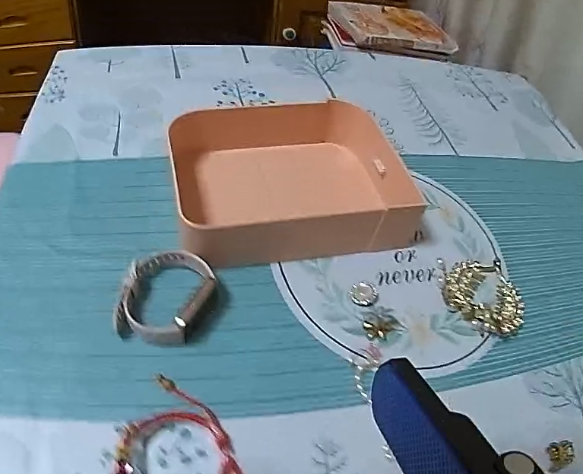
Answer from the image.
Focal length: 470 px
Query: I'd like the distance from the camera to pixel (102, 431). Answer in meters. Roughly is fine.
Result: 0.24 m
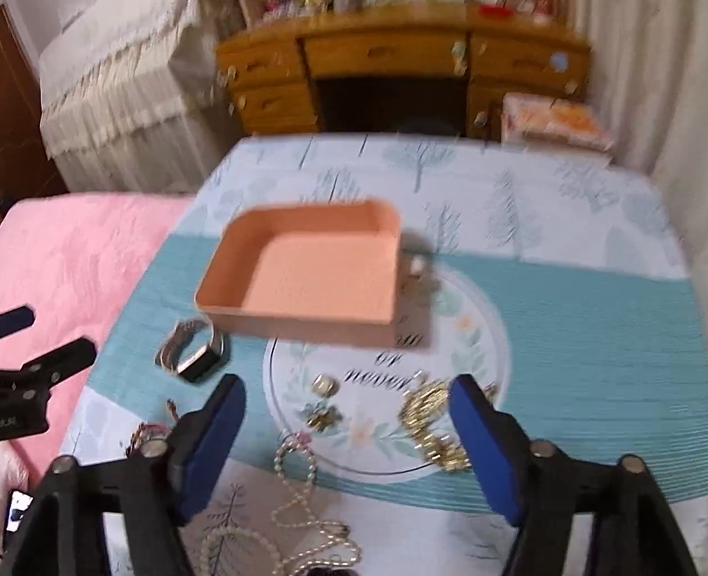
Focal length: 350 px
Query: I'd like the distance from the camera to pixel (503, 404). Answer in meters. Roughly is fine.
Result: 0.23 m
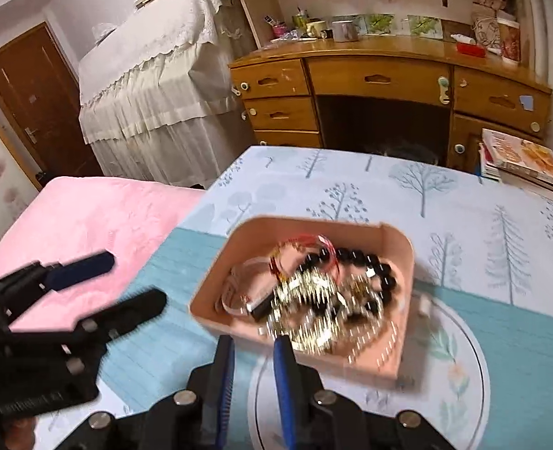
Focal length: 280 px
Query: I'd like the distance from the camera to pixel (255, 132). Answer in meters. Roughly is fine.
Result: 1.25 m
